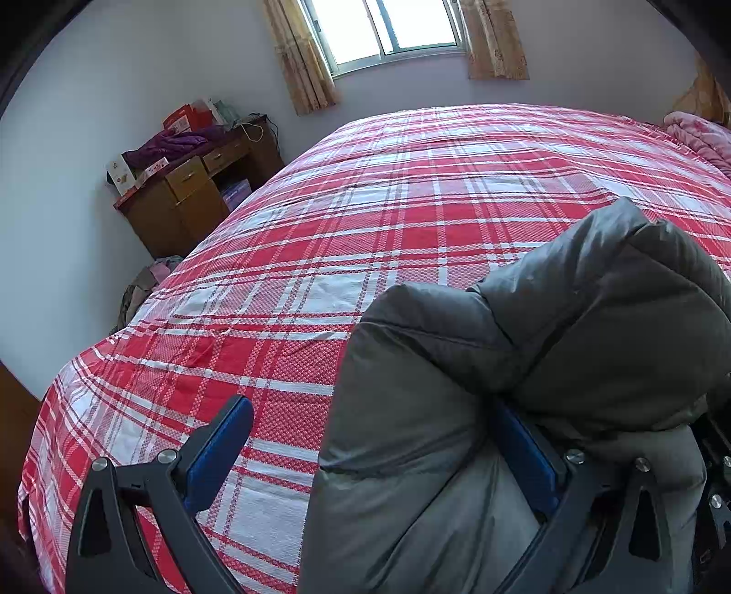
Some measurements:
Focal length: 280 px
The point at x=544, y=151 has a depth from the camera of 33.2 centimeters.
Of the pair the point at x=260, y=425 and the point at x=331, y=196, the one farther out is the point at x=331, y=196.
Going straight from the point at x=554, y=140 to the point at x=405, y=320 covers 54.7 centimeters.
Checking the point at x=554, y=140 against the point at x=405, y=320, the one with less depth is the point at x=405, y=320.
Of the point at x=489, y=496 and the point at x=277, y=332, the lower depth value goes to the point at x=489, y=496.
